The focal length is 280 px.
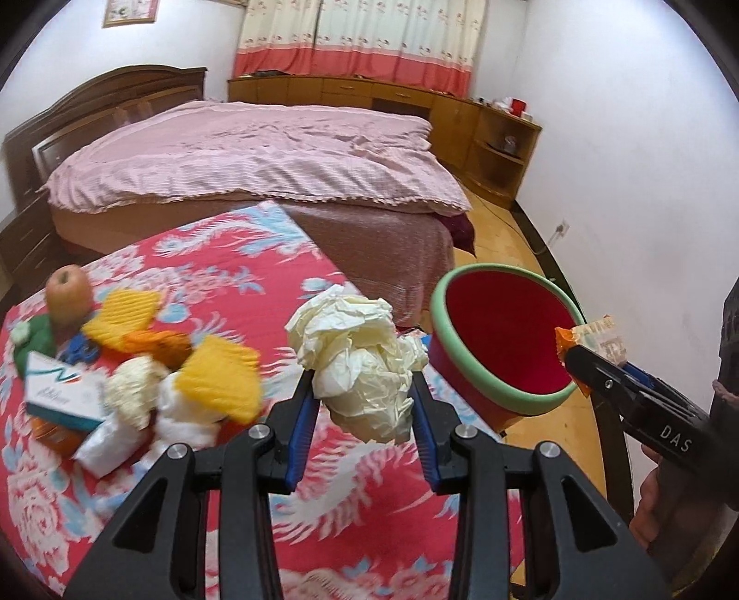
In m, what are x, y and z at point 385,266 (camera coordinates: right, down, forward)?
(0.050, -0.100, 0.723)

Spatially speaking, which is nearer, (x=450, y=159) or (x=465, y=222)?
(x=465, y=222)

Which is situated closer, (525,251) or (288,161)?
(288,161)

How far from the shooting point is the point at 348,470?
17.5 centimetres

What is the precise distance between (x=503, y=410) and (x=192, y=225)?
495 mm

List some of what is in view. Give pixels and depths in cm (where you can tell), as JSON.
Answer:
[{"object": "apple", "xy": [69, 296]}, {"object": "bed", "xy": [258, 153], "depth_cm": 76.6}, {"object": "red floral cloth", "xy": [239, 277], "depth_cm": 29.8}, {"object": "basin", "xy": [451, 342], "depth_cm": 29.7}, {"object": "crumpled cream paper ball", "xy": [355, 360], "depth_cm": 10.2}, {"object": "packet", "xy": [596, 337], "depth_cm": 14.7}]

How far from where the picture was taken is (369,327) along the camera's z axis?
0.351 feet

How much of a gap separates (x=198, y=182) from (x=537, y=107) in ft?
8.00

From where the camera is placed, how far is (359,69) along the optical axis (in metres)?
2.25

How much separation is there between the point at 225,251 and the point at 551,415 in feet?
3.55

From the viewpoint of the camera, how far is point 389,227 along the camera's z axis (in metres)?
0.67

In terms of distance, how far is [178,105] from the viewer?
1566 mm

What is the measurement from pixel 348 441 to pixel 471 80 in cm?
341.5

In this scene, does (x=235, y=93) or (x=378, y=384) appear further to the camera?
(x=235, y=93)

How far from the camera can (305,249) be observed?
0.35 m

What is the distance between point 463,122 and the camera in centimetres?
213.5

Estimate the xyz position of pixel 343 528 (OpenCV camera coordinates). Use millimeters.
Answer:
(-14, 147, 144)

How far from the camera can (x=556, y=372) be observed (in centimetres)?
36.1
